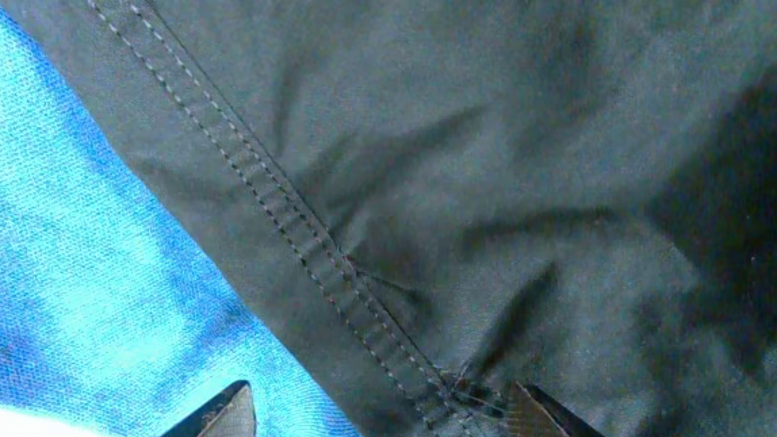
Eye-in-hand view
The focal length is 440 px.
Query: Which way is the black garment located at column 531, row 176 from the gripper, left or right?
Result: right
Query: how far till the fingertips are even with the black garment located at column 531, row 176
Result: 64 millimetres
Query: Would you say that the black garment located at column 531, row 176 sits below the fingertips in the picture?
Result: no
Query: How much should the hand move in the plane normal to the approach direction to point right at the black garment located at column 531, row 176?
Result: 44 millimetres right / 32 millimetres up
